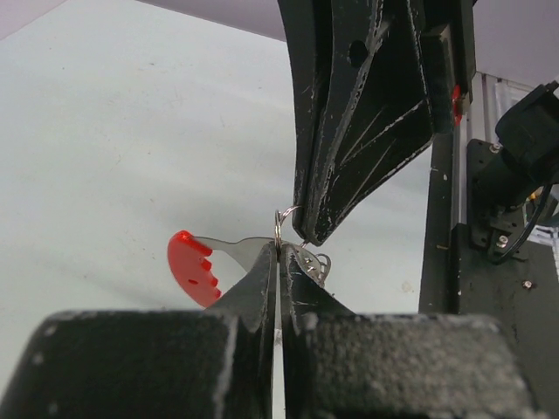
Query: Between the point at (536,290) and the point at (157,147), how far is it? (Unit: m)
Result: Around 0.492 metres, point to point.
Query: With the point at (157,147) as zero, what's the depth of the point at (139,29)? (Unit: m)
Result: 0.147 metres farther.
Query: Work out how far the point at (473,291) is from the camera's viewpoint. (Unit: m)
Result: Depth: 0.377 metres.
